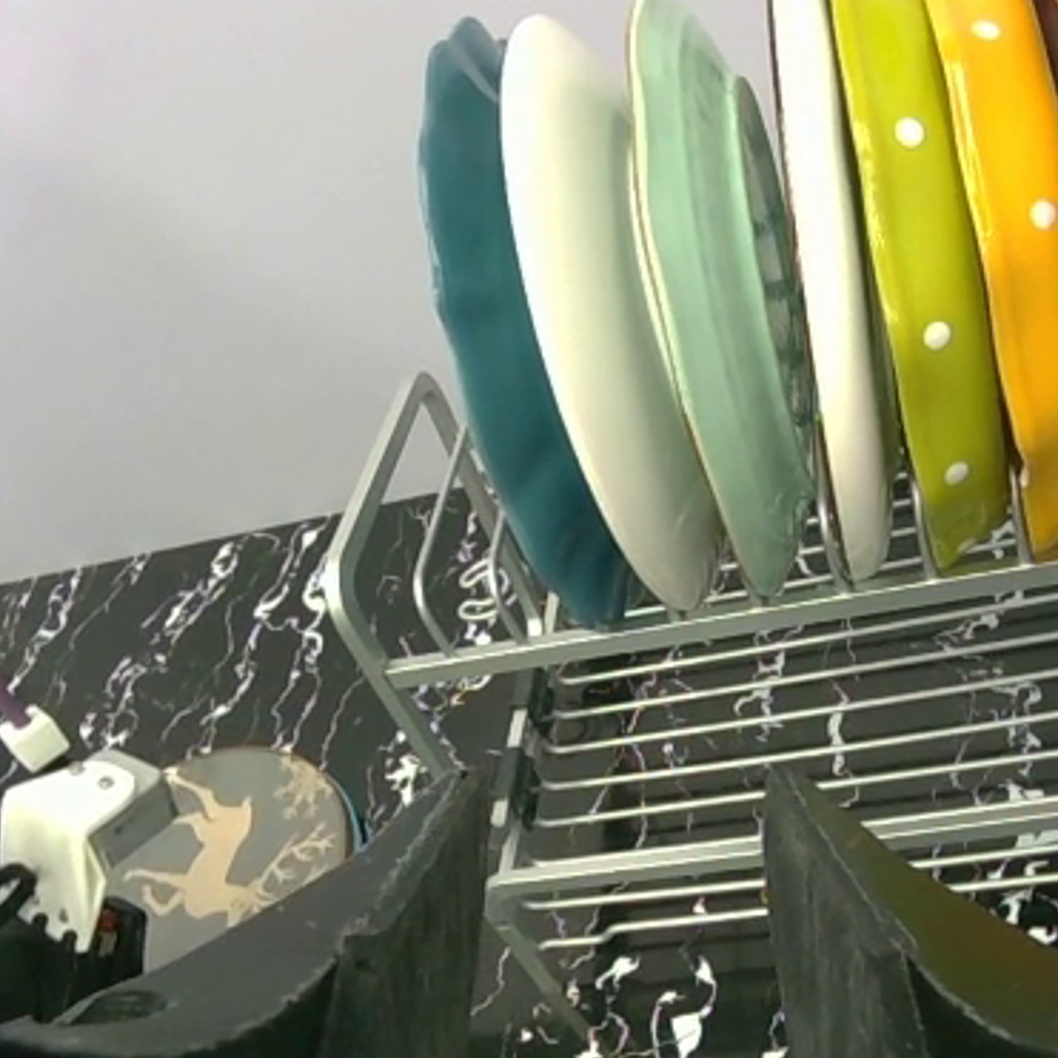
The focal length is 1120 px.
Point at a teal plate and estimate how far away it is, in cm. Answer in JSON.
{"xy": [483, 306], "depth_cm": 30.9}
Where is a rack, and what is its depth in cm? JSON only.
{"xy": [1013, 714], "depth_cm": 56.2}
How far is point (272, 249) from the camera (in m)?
0.724
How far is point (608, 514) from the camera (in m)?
0.321
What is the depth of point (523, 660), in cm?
40.7
